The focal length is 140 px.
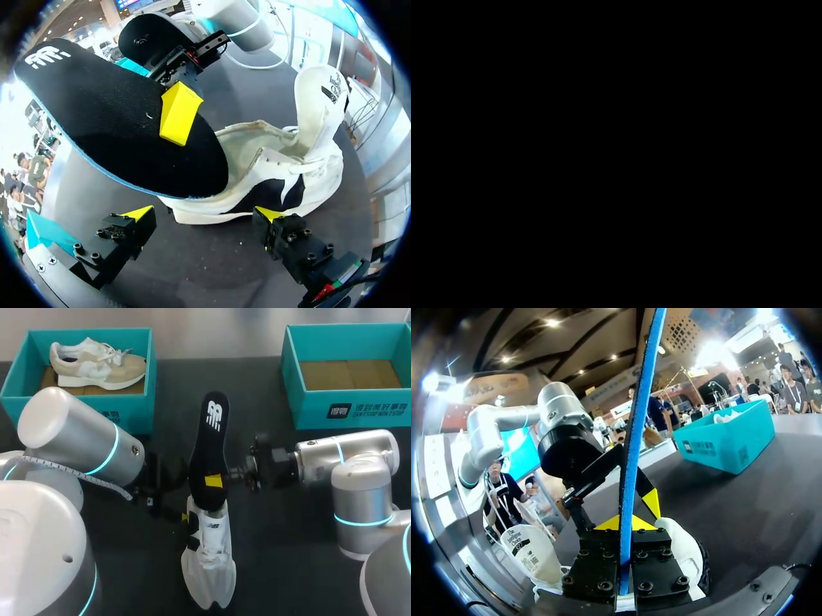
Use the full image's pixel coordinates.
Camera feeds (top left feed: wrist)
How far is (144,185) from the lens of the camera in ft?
0.201

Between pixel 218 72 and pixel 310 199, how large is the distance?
0.457 metres

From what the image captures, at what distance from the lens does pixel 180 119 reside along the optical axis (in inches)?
3.42

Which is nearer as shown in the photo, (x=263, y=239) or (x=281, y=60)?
(x=263, y=239)

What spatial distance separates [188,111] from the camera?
0.090m

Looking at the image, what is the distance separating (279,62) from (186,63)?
56.4 cm

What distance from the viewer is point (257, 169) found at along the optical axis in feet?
0.326

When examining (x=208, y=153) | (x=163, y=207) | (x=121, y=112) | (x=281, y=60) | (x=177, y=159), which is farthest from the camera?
(x=281, y=60)

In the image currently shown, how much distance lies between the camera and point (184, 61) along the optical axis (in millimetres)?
102

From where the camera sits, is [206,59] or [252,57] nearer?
[206,59]

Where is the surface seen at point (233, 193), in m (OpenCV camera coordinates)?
(0.023, 0.030, 0.107)

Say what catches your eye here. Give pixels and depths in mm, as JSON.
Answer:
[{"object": "insole", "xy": [110, 122], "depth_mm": 56}, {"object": "shoe", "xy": [289, 182], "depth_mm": 110}]

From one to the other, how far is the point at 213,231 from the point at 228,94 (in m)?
0.316

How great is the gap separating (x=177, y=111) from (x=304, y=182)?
140mm

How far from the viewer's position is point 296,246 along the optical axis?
4.6cm

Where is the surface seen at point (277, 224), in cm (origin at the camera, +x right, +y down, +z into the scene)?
(4.3, 4.0, 6.5)

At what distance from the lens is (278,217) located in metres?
0.074

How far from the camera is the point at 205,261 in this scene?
0.152 metres
